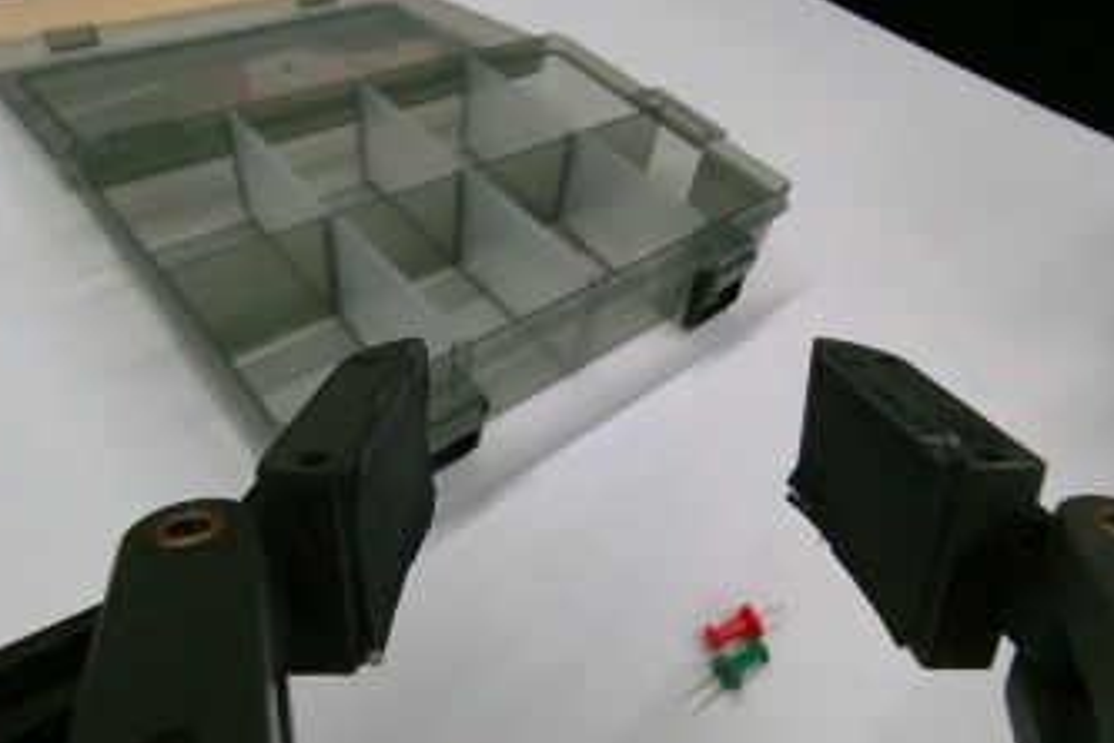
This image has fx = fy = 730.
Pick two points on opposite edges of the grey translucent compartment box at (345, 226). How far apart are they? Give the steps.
True size ~ 20.7 cm
Opposite edges: (111, 235), (780, 211)
Apparent size = sqrt((780 - 111)**2 + (235 - 211)**2) = 669 px
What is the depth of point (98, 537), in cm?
17.7
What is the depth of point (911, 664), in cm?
19.1
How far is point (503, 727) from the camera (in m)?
0.164
